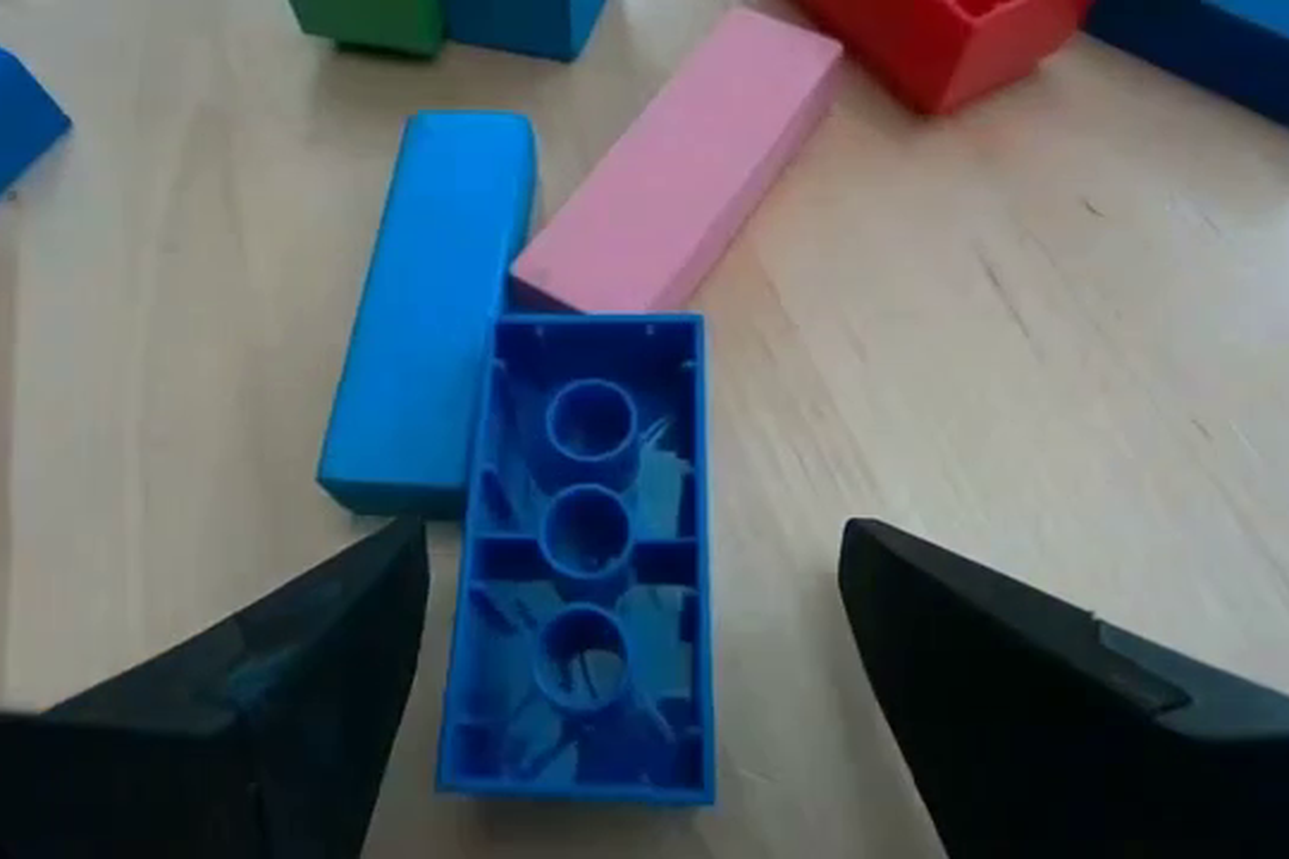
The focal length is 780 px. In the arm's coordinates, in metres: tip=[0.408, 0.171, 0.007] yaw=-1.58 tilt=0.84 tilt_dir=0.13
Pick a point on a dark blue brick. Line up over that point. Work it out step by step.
Dark blue brick: pixel (583, 585)
Spot straight below the gripper: (641, 560)
Offset right in the image ≈ -0.006 m
Offset up in the image ≈ -0.006 m
Image right, in the arm's axes = (cos(yaw), sin(yaw)) = (cos(-1.58), sin(-1.58)) = (-0.009, -1.000)
Image up, in the arm's axes = (-sin(yaw), cos(yaw)) = (1.000, -0.009)
Move = offset right * image right + offset up * image up = -0.006 * (-0.009, -1.000) + (-0.006) * (1.000, -0.009) = (-0.006, 0.006) m
New position = tip + move = (0.408, 0.171) + (-0.006, 0.006) = (0.402, 0.177) m
Distance to move = sqrt((-0.006)^2 + 0.006^2) = 0.008 m
Lined up before moving (within 0.02 m)? 0.008 < 0.02, so yes
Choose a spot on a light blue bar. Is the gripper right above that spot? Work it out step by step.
Light blue bar: pixel (426, 301)
Spot straight below the gripper: (641, 560)
Offset right in the image ≈ -0.032 m
Offset up in the image ≈ 0.042 m
Image right, in the arm's axes = (cos(yaw), sin(yaw)) = (cos(-1.58), sin(-1.58)) = (-0.009, -1.000)
Image up, in the arm's axes = (-sin(yaw), cos(yaw)) = (1.000, -0.009)
Move = offset right * image right + offset up * image up = -0.032 * (-0.009, -1.000) + 0.042 * (1.000, -0.009) = (0.042, 0.032) m
New position = tip + move = (0.408, 0.171) + (0.042, 0.032) = (0.450, 0.203) m
Distance to move = sqrt(0.042^2 + 0.032^2) = 0.053 m
Lined up (within 0.02 m)? 0.053 >= 0.02, so no
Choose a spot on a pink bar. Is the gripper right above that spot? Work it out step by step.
Pink bar: pixel (679, 165)
Spot straight below the gripper: (641, 560)
Offset right in the image ≈ 0.010 m
Offset up in the image ≈ 0.069 m
Image right, in the arm's axes = (cos(yaw), sin(yaw)) = (cos(-1.58), sin(-1.58)) = (-0.009, -1.000)
Image up, in the arm's axes = (-sin(yaw), cos(yaw)) = (1.000, -0.009)
Move = offset right * image right + offset up * image up = 0.010 * (-0.009, -1.000) + 0.069 * (1.000, -0.009) = (0.069, -0.011) m
New position = tip + move = (0.408, 0.171) + (0.069, -0.011) = (0.477, 0.160) m
Distance to move = sqrt(0.069^2 + (-0.011)^2) = 0.070 m
Lined up (within 0.02 m)? 0.070 >= 0.02, so no
